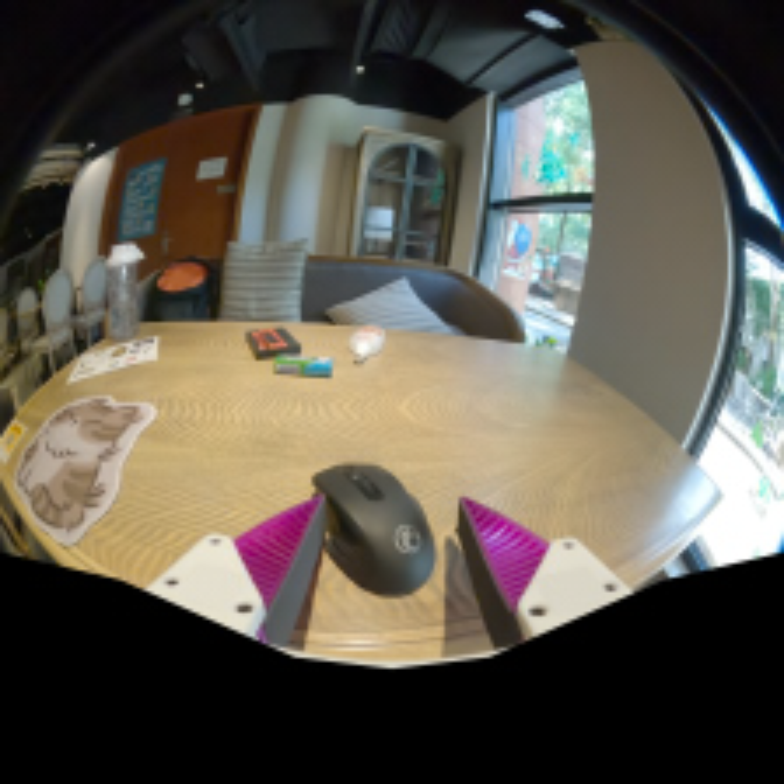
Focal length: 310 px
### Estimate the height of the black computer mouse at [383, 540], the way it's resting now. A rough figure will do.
0.04m.

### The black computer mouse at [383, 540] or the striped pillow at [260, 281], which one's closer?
The black computer mouse.

